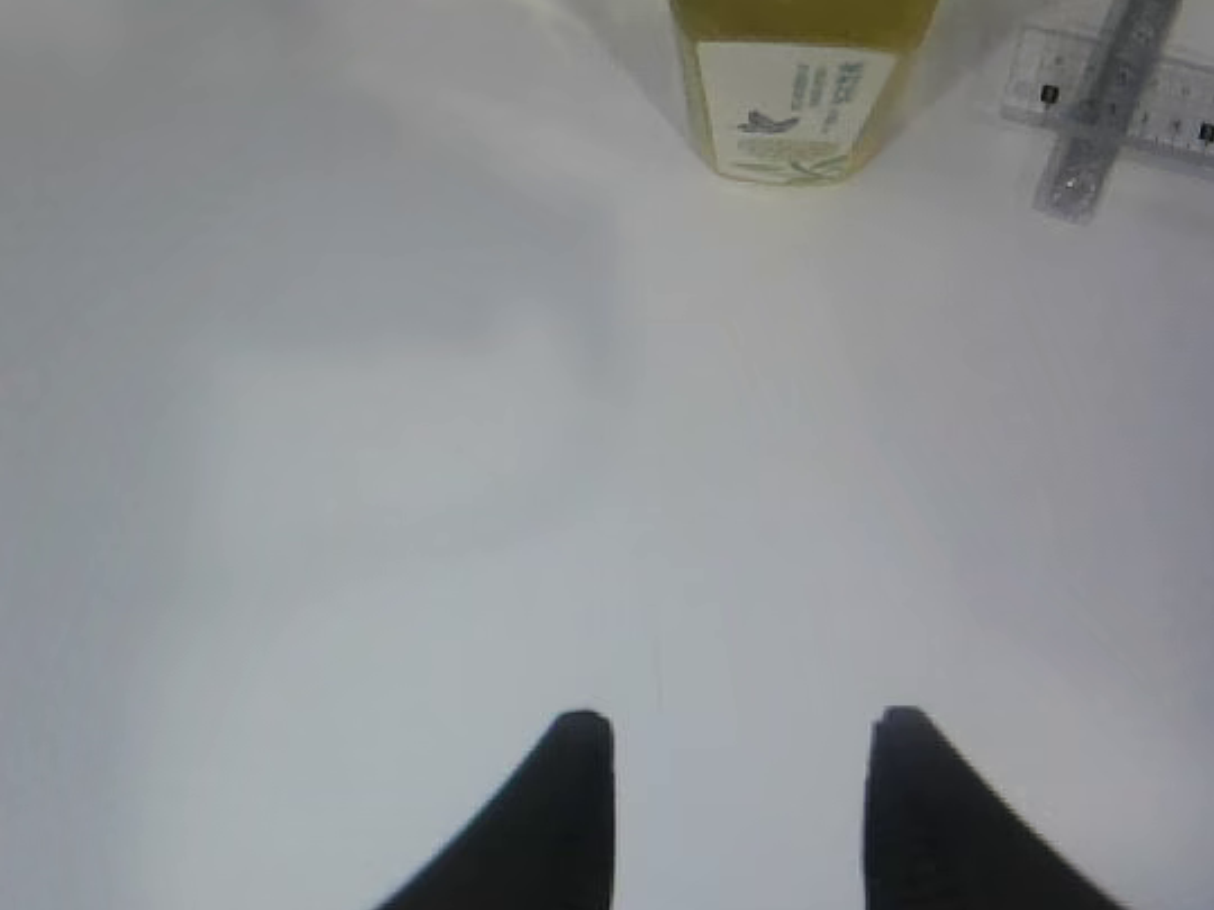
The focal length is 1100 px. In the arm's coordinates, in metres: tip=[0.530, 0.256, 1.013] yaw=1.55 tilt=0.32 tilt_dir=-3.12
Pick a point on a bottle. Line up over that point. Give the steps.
Bottle: at (803, 86)
Spot straight below the gripper: (741, 557)
Gap right in the picture ≈ 0.013 m
Gap up in the picture ≈ 0.122 m
Picture right, in the arm's axes = (cos(yaw), sin(yaw)) = (cos(1.55), sin(1.55)) = (0.021, 1.000)
Picture up, in the arm's axes = (-sin(yaw), cos(yaw)) = (-1.000, 0.021)
Move = gap right × picture right + gap up × picture up = 0.013 × (0.021, 1.000) + 0.122 × (-1.000, 0.021) = (-0.122, 0.016) m
Goal = tip + move = (0.530, 0.256) + (-0.122, 0.016) = (0.408, 0.272) m
Length of the move = √((-0.122)² + 0.016²) = 0.123 m
Lined up already (within 0.02 m)? 0.123 ≥ 0.02, so no
